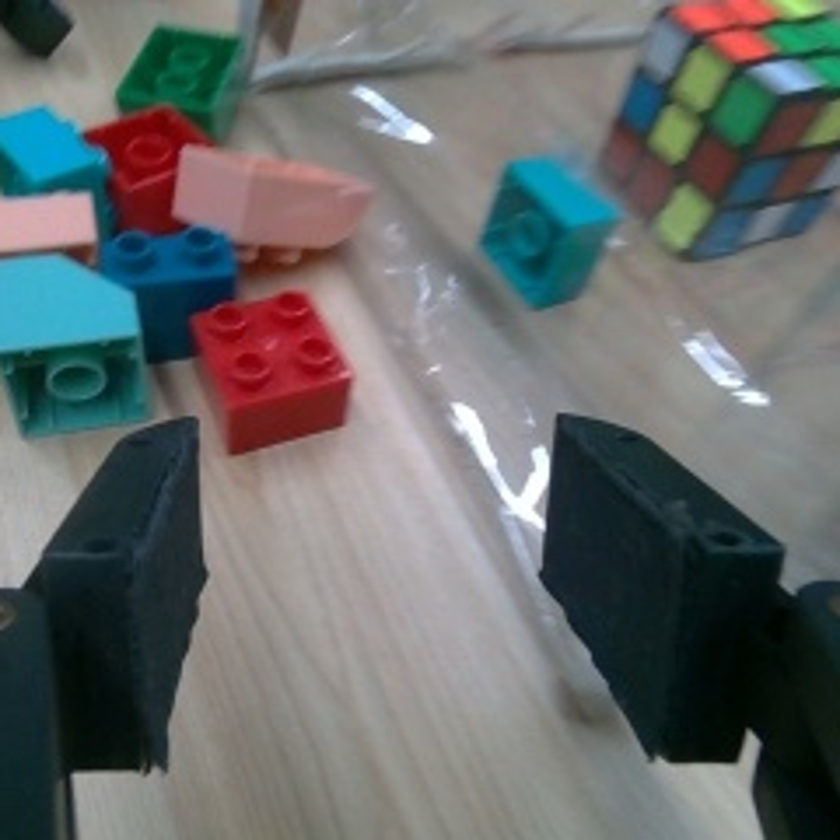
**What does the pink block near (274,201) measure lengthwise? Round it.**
About 2 in

